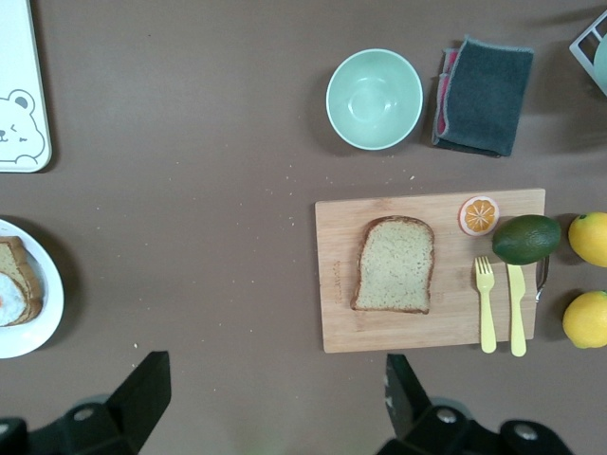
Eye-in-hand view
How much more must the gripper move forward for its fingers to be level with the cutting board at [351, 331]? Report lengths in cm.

Around 38.5 cm forward.

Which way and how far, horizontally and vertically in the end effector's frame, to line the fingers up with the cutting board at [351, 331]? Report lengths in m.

It's 0.084 m right and 0.143 m down in the gripper's frame.

